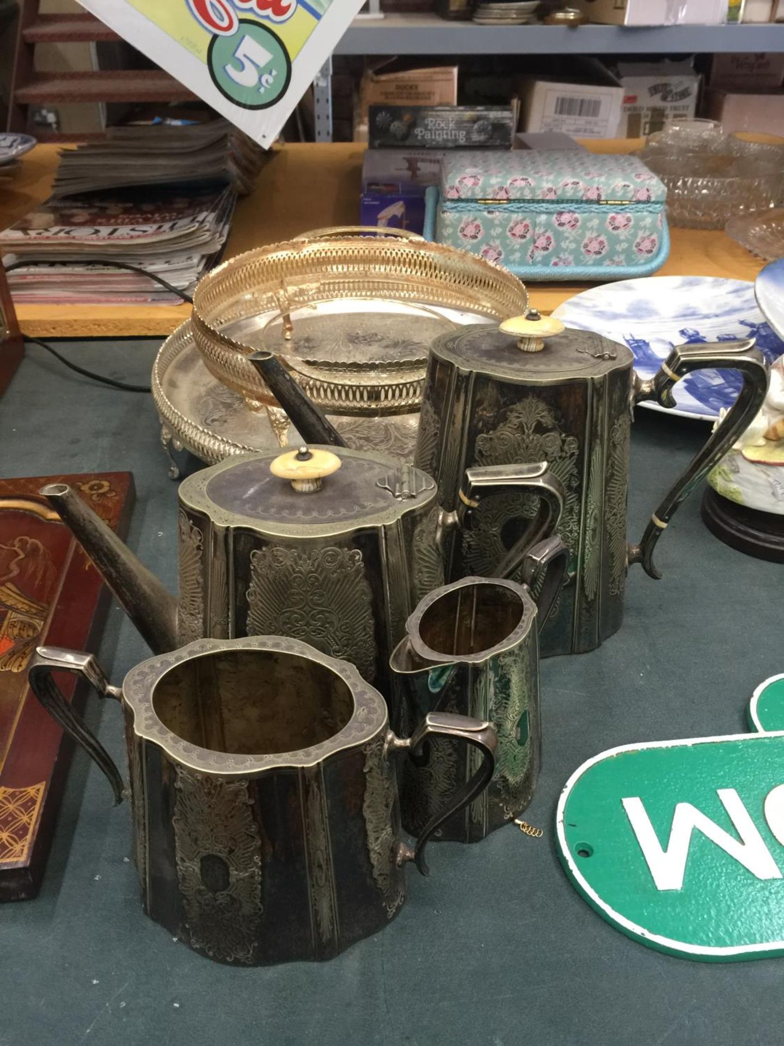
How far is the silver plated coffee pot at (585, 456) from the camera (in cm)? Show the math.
Opposite edges: (421, 405), (762, 405)
Actual size ≈ 22.6 cm
Size in the image = 762 - 421 = 341 px
Focal length ≈ 930 px
Depth = focal length * actual size / size in the image = 930 * 22.6 / 341 = 61.6 cm
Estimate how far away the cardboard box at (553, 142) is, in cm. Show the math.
Opposite edges: (513, 145), (580, 144)
Actual size ≈ 10.5 cm
Size in the image = sqrt((580 - 513)^2 + (145 - 144)^2) = 67 px
Depth = focal length * actual size / size in the image = 930 * 10.5 / 67 = 145.7 cm
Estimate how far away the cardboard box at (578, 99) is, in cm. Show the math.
Opposite edges: (519, 95), (624, 95)
Actual size ≈ 20.3 cm
Size in the image = 624 - 519 = 105 px
Depth = focal length * actual size / size in the image = 930 * 20.3 / 105 = 179.8 cm
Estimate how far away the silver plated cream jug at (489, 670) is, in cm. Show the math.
Opposite edges: (558, 537), (411, 835)
Actual size ≈ 18.7 cm
Size in the image = sqrt((558 - 411)^2 + (835 - 537)^2) = 332 px
Depth = focal length * actual size / size in the image = 930 * 18.7 / 332 = 52.4 cm
